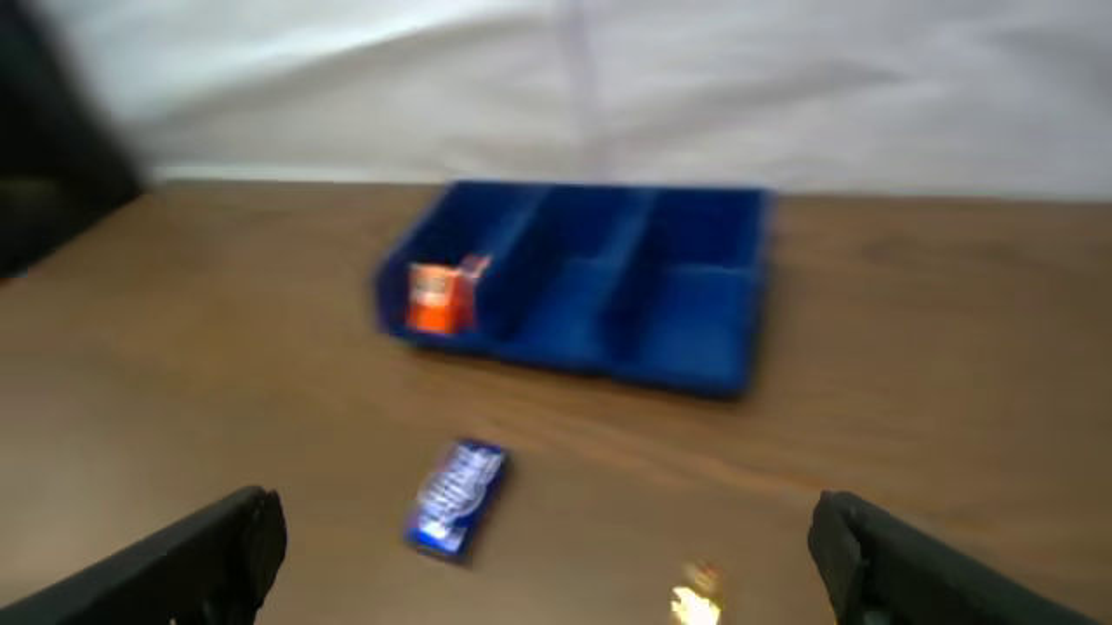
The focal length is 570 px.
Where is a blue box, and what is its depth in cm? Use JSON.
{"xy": [619, 289], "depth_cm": 42.4}
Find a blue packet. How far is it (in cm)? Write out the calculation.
Pixel: (457, 493)
Edge pixels: (427, 553), (482, 443)
Span in pixels = sqrt((482 - 427)**2 + (553 - 443)**2) = 123 px
True span ~ 7.7 cm
Depth = focal length * true span / span in pixels = 570 * 7.7 / 123 = 35.7 cm
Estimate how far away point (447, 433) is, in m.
0.432
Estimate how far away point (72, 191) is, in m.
0.873
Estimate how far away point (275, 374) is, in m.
0.521
